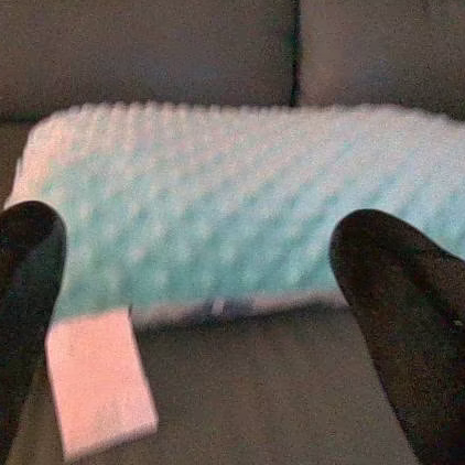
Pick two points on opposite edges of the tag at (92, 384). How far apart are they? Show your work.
True size ≈ 4.8 cm
Endpoints: (53, 393), (144, 374)
Size in the image = sqrt((144 - 53)^2 + (393 - 374)^2) = 93 px
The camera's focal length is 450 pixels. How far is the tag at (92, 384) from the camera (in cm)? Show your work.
Depth = focal length * true size / size in the image = 450 * 4.8 / 93 = 23.2 cm
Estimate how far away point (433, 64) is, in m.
0.631
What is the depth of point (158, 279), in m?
0.257
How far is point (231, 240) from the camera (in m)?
0.269
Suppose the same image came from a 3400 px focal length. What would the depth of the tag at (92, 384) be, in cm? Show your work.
Depth = focal length * true size / size in the image = 3400 * 4.8 / 93 = 175.5 cm
